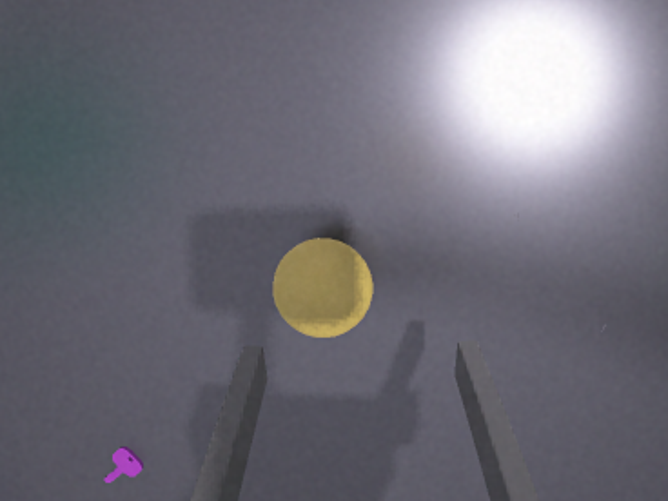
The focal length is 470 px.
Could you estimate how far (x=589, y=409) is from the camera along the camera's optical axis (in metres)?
0.198

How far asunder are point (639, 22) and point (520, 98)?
0.234 feet

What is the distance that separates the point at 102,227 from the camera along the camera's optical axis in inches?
8.82

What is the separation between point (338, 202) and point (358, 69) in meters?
0.057

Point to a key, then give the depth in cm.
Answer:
(124, 463), 25.2 cm

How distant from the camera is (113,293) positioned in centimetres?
23.0

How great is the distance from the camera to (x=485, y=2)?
0.171 metres

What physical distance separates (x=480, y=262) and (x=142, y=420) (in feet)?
0.666

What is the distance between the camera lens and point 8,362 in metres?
0.260

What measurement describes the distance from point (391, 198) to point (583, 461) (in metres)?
0.170

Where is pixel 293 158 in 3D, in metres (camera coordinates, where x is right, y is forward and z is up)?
(-0.018, 0.199, 0.039)

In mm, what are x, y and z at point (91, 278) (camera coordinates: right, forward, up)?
(-131, 231, -16)

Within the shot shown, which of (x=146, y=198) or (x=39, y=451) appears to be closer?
(x=146, y=198)

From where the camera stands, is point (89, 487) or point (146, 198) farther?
point (89, 487)

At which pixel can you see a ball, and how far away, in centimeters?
[322,287], 16.7 centimeters

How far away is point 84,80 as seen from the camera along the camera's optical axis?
0.690ft

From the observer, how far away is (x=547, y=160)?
180 millimetres

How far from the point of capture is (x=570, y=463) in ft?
0.673
